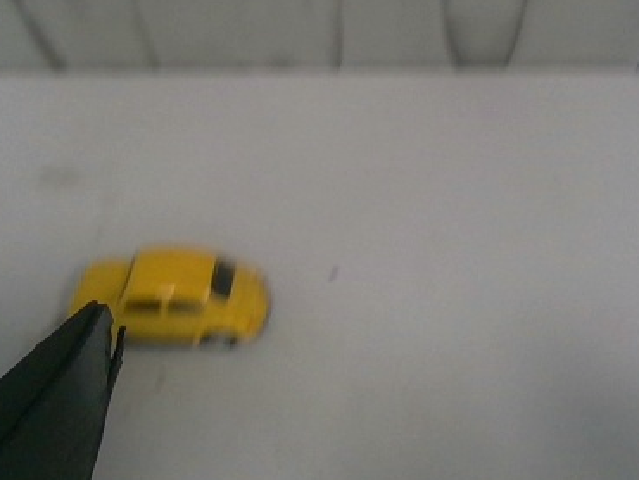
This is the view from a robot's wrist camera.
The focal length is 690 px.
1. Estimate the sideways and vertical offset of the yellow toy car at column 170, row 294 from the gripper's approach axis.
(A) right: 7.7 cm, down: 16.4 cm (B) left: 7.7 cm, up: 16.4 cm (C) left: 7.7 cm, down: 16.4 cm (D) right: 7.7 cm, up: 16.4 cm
(C)
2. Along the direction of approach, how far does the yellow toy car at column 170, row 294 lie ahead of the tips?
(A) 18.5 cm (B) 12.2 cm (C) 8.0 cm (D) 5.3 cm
(A)
